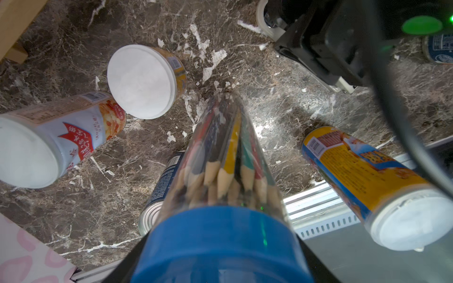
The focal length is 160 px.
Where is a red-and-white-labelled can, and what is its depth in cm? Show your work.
Position in the image: (73, 132)
Opposite edges: (52, 101), (68, 170)
Apparent size = sqrt((68 - 52)**2 + (170 - 101)**2) = 71 px
Physical size ~ 6.9 cm
Depth = focal length * physical size / apparent size = 160 * 6.9 / 71 = 15.5 cm
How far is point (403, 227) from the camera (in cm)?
13.8
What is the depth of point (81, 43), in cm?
20.7
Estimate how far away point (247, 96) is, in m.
0.23
